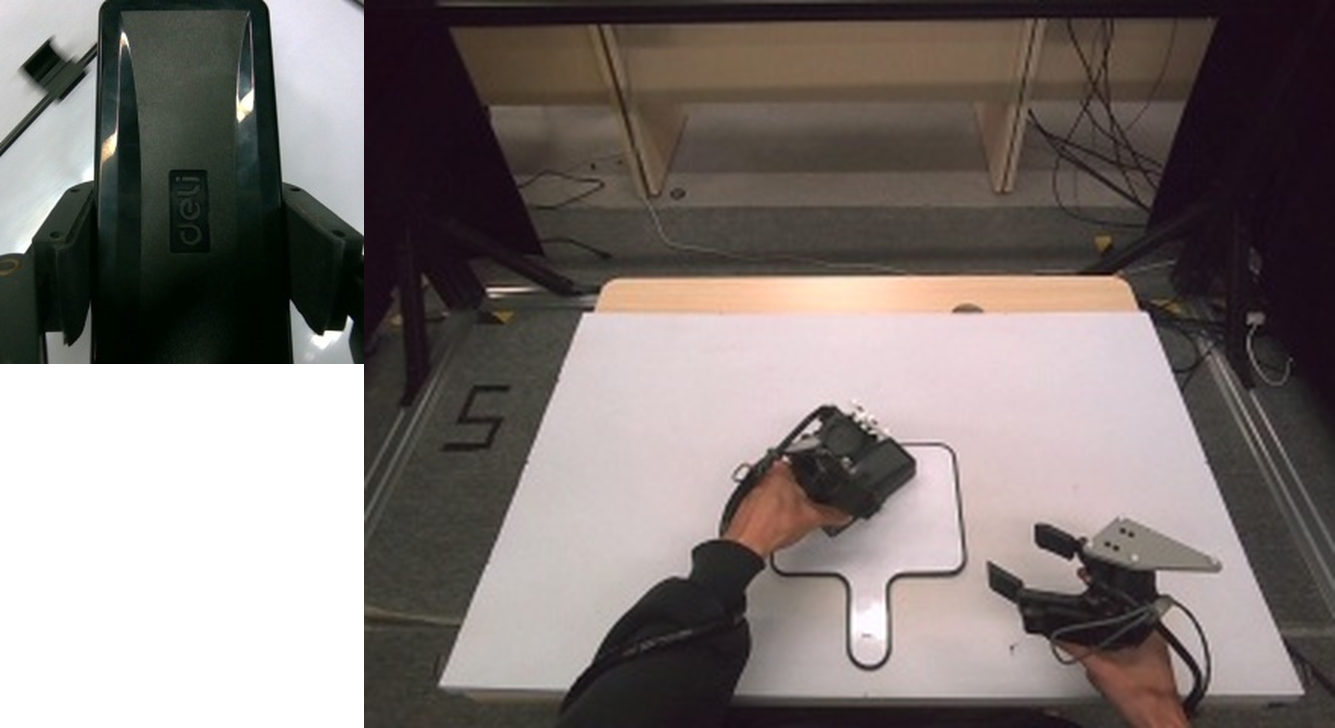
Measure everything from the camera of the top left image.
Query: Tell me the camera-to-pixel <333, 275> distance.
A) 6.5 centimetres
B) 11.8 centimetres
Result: A
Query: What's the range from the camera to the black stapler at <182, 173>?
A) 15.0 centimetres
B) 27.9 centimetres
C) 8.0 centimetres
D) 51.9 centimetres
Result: C
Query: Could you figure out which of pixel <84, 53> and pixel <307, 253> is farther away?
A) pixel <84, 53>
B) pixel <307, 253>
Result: A
